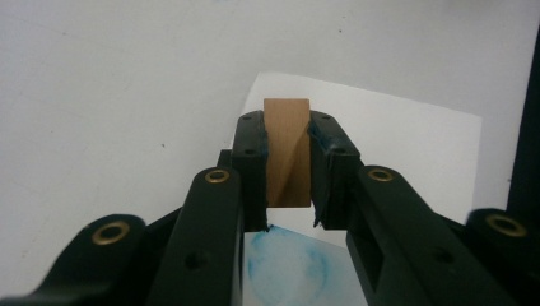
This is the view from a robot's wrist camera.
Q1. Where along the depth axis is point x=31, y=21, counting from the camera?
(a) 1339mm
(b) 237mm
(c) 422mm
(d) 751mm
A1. b

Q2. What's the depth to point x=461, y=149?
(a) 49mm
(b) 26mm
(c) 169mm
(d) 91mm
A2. c

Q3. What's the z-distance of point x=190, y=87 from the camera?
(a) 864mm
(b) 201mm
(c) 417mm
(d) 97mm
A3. b

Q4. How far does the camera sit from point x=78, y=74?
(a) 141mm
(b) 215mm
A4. b

